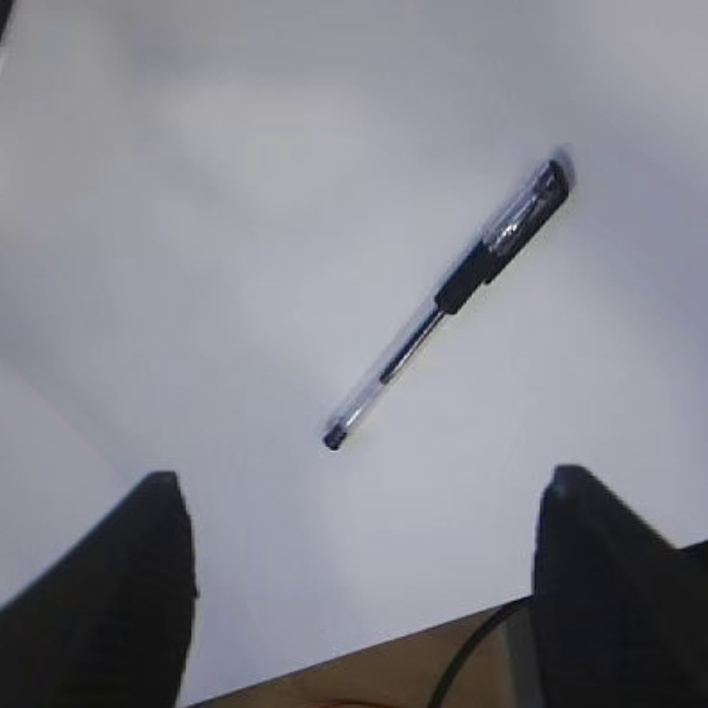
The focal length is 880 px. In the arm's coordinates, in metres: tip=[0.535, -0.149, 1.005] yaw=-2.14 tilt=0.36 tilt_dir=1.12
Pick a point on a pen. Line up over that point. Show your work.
Pen: at (517, 222)
Going straight down, the gripper lands at: (562, 123)
Offset right in the image ≈ -0.010 m
Offset up in the image ≈ -0.034 m
Image right, in the arm's axes = (cos(yaw), sin(yaw)) = (cos(-2.14), sin(-2.14)) = (-0.539, -0.842)
Image up, in the arm's axes = (-sin(yaw), cos(yaw)) = (0.842, -0.539)
Move = offset right × image right + offset up × image up = -0.010 × (-0.539, -0.842) + (-0.034) × (0.842, -0.539) = (-0.023, 0.027) m
New position = tip + move = (0.535, -0.149) + (-0.023, 0.027) = (0.512, -0.122) m
Length of the move = √((-0.023)² + 0.027²) = 0.035 m
Lined up before the move (within 0.02 m)? 0.035 ≥ 0.02, so no
